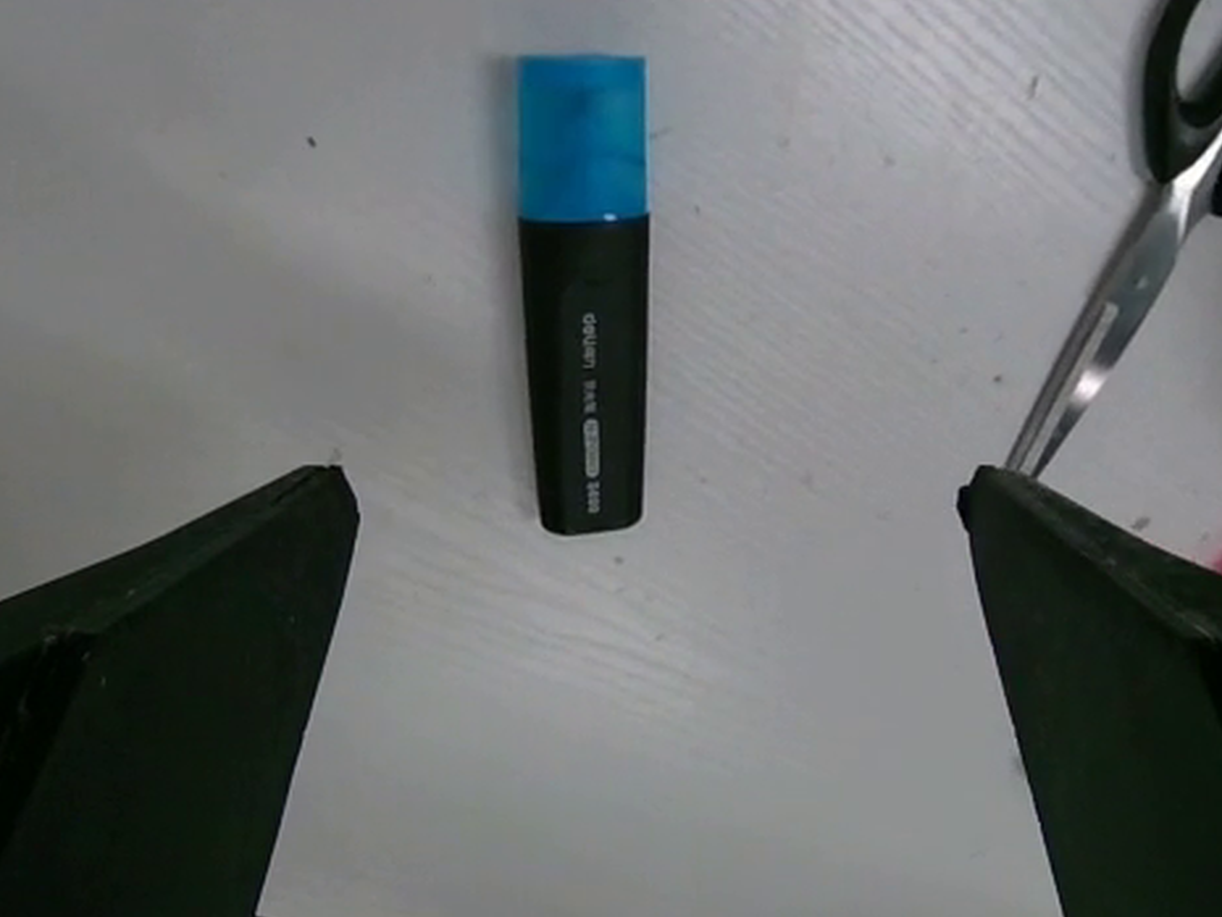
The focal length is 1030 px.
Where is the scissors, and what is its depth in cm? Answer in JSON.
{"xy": [1207, 135], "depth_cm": 25.2}
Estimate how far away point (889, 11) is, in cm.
22.8
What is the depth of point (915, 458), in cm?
26.5
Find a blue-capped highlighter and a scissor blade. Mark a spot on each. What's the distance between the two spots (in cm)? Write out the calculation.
Blue-capped highlighter: pixel (582, 227), depth ≈ 20.9 cm
Scissor blade: pixel (1144, 261), depth ≈ 26.2 cm
Difference across the image ≈ 13.8 cm
Depth difference = 26.2 - 20.9 = 5.3 cm
Straight-line distance = √(difference across the image² + depth difference²) = √(13.8² + 5.3²) = 14.8 cm
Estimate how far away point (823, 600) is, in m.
0.271
